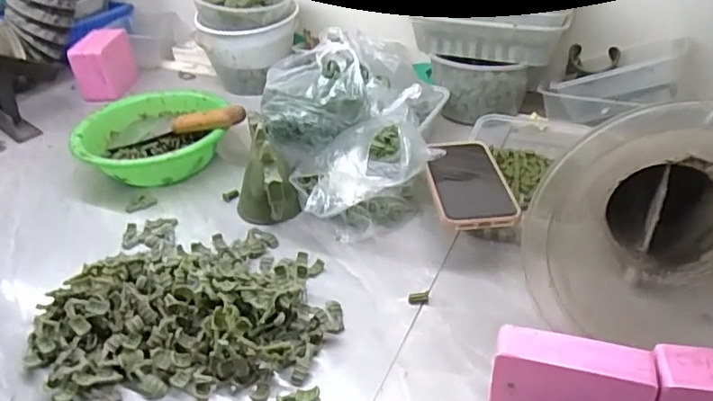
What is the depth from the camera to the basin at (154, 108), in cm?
76.4
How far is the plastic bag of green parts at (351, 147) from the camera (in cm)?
67.7
